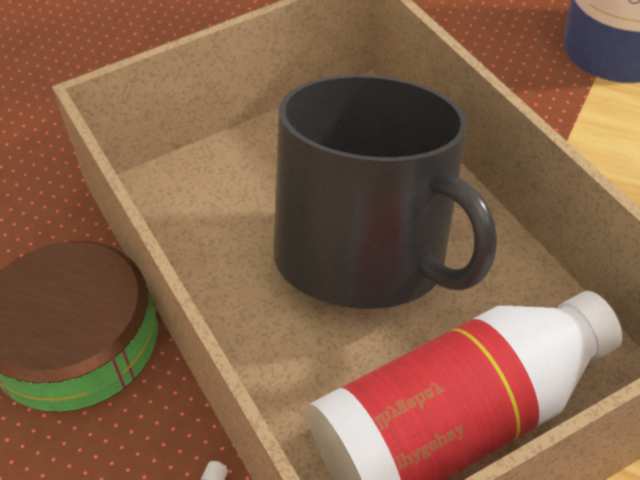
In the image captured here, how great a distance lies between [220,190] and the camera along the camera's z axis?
0.538 meters

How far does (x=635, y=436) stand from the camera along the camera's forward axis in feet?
1.291

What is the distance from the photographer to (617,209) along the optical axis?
1.395 ft

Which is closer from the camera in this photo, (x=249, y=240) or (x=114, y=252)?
(x=114, y=252)

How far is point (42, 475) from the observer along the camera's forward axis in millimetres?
431

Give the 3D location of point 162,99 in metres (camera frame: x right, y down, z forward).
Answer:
(-0.090, -0.080, 0.530)

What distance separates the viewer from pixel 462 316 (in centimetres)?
47.3

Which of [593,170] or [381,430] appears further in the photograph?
[593,170]

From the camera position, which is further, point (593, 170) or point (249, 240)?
point (249, 240)

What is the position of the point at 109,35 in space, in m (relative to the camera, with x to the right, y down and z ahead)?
(-0.145, -0.141, 0.643)

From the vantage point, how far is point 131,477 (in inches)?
16.84

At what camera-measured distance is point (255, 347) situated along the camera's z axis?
0.467 meters

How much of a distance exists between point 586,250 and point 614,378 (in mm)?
64

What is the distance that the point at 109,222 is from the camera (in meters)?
0.520

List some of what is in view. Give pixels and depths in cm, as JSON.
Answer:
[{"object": "can", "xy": [73, 326], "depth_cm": 44.1}, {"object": "bottle", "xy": [462, 392], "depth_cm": 38.4}]

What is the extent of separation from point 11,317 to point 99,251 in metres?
0.054

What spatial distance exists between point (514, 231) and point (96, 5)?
13.78 inches

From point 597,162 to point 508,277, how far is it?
10.5cm
